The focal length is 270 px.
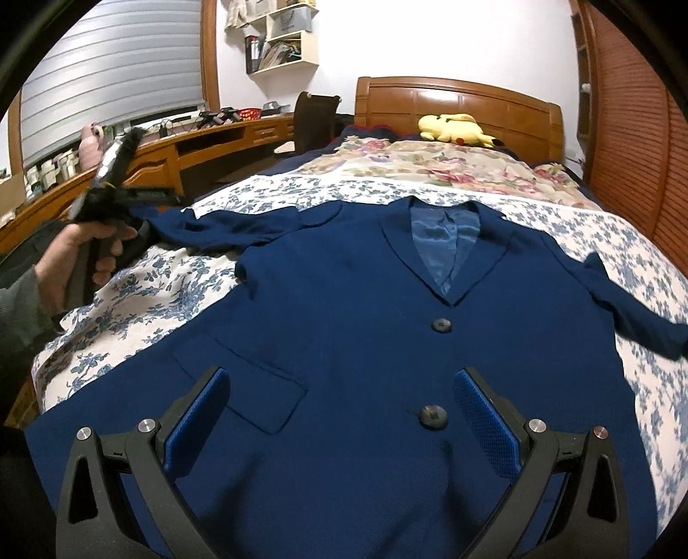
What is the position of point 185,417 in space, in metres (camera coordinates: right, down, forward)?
(-0.047, 0.041, 0.066)

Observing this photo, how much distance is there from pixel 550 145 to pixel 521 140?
0.208 metres

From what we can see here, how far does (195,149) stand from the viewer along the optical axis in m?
1.174

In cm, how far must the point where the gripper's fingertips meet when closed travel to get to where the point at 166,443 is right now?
9.0

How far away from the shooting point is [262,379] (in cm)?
16.0

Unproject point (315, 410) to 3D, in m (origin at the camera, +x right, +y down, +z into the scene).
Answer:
(-0.013, 0.072, 0.141)

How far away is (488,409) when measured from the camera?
0.072 m

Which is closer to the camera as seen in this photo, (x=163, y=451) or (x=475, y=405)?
(x=163, y=451)

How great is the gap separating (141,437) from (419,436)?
0.419 feet

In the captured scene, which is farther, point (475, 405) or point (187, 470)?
point (475, 405)

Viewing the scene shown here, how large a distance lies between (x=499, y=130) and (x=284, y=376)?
1.904 m

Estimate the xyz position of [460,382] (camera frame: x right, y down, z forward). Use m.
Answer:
(0.048, 0.039, 0.096)

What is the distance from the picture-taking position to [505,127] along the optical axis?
1.296m

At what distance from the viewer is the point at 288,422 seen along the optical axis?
0.134m

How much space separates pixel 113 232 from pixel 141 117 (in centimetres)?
176.8

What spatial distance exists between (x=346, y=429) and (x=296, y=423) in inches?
1.09

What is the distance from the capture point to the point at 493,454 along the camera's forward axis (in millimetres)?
64

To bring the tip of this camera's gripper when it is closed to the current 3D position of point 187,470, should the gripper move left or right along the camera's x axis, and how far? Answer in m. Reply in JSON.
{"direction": "left", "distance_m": 0.047}

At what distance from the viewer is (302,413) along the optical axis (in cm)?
14.0

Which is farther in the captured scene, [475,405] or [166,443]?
[475,405]

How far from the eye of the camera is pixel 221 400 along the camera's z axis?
0.309 ft

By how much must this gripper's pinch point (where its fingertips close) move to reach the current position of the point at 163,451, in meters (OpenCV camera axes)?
(-0.048, 0.009, -0.078)

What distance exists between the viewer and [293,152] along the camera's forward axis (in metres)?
1.424
